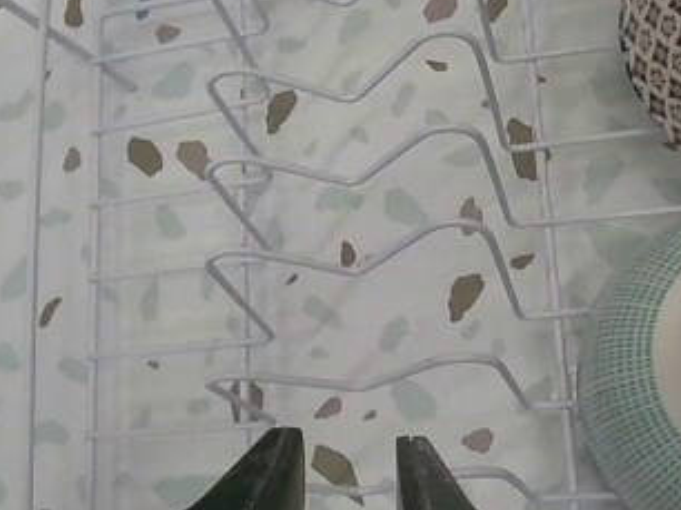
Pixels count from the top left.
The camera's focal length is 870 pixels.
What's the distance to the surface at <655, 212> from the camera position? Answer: 277 millimeters
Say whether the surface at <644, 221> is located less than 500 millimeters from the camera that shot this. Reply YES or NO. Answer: YES
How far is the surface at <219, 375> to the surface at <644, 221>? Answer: 167 millimeters
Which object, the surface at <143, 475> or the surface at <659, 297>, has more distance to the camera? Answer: the surface at <143, 475>
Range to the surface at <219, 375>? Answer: 334 millimeters
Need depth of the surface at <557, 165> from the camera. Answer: 314 millimeters
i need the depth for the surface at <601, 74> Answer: 317 millimeters
